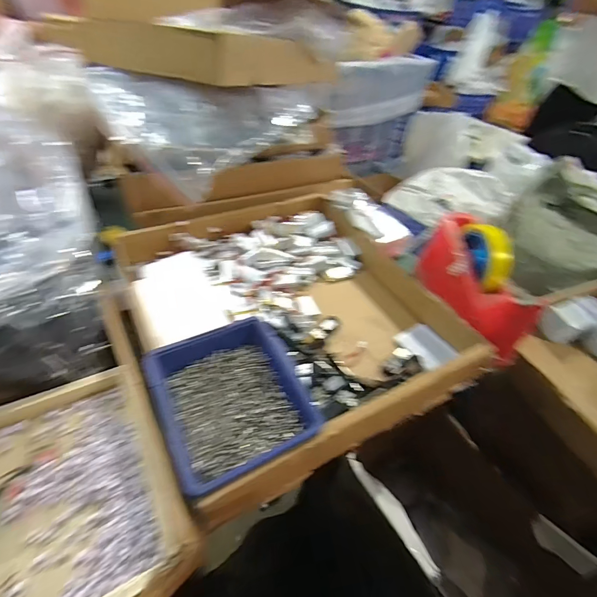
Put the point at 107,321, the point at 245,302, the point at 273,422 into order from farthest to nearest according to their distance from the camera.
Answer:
1. the point at 245,302
2. the point at 107,321
3. the point at 273,422

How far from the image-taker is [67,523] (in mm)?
273

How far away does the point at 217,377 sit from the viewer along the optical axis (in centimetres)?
35.1

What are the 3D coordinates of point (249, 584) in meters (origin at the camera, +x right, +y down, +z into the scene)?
(-0.081, 0.466, 0.561)

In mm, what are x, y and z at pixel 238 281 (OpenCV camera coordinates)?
(-84, -24, 480)

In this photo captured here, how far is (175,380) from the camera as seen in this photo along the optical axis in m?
0.336

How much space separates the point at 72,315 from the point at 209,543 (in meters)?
0.805

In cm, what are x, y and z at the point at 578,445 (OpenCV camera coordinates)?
(42.7, 22.4, 52.4)

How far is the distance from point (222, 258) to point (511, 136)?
1861mm

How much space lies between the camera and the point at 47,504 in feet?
0.920

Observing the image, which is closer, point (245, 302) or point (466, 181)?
point (245, 302)

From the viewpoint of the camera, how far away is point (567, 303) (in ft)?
2.237

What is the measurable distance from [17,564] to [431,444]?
815 millimetres

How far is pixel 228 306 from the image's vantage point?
442 mm

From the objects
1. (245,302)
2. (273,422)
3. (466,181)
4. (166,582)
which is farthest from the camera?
(466,181)

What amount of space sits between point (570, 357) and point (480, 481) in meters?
0.324

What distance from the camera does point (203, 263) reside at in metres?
0.494

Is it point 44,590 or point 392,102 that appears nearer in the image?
point 44,590

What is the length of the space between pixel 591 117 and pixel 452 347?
2551mm

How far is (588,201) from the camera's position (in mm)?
1319

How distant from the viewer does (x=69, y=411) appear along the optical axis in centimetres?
33.7

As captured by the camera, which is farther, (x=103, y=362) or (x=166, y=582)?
(x=103, y=362)

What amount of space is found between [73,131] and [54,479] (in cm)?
47.8
